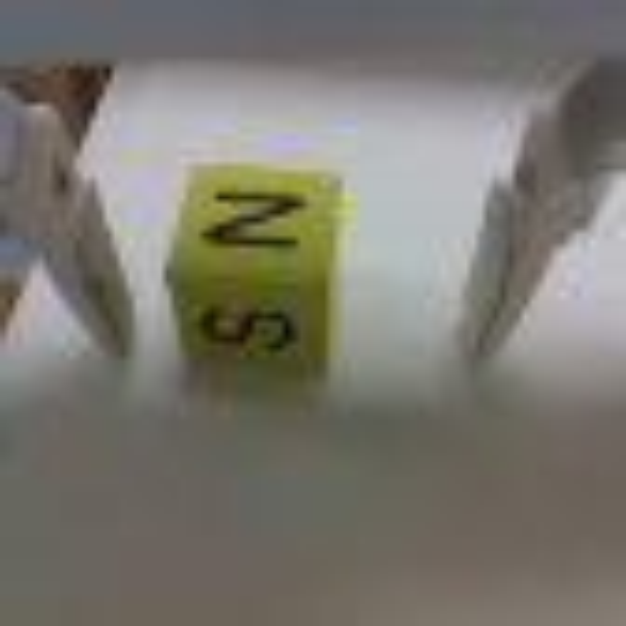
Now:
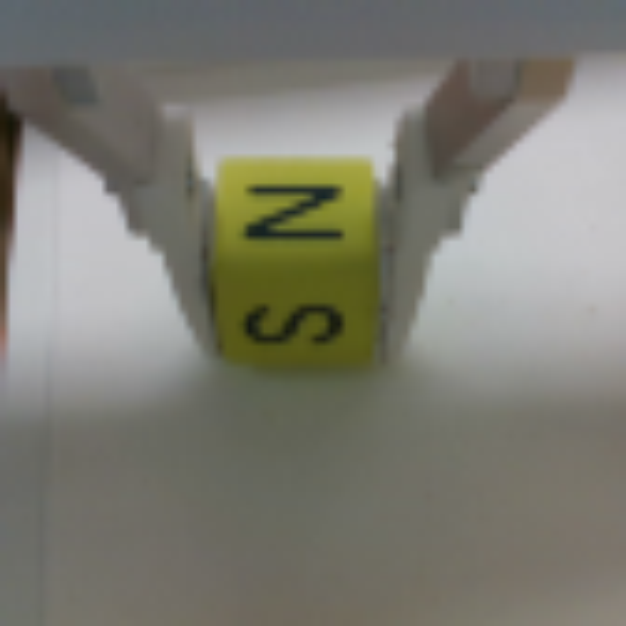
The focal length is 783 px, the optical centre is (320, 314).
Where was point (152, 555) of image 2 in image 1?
[108, 464]
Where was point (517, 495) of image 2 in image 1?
[464, 497]
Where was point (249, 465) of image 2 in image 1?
[219, 407]
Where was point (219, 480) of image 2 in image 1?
[188, 414]
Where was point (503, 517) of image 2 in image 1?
[442, 514]
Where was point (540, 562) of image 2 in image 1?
[465, 565]
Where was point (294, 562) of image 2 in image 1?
[232, 504]
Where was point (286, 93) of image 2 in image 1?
[365, 74]
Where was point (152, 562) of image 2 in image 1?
[106, 470]
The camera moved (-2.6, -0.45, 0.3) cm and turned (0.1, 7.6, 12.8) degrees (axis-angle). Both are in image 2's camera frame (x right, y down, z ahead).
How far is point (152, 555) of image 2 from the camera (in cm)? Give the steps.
In image 1: (108, 464)
Lens distortion: small
With the camera's turn undone = (108, 464) rotated by (-0.1, -7.6, -12.8) degrees = (34, 529)
Shift in x = 34 - 152 = -118 px
Pixels from centre = 34 - 320 = -286 px
Depth = (focal length × move right - pixels from centre × move ahead) / shift = (783 × (-2.6) - (-286) × 0.3) / (-118) = (-2035.8 - (-85.8)) / (-118) = -1950 / (-118) = 16.5 cm
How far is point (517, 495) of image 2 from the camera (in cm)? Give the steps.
In image 1: (464, 497)
Lens distortion: small
With the camera's turn undone = (464, 497) rotated by (-0.1, -7.6, -12.8) degrees = (396, 471)
Shift in x = 396 - 517 = -121 px
Pixels from centre = 396 - 320 = 76 px
Depth = (focal length × move right - pixels from centre × move ahead) / shift = (783 × (-2.6) - 76 × 0.3) / (-121) = (-2035.8 - 22.8) / (-121) = -2058.6 / (-121) = 17.0 cm
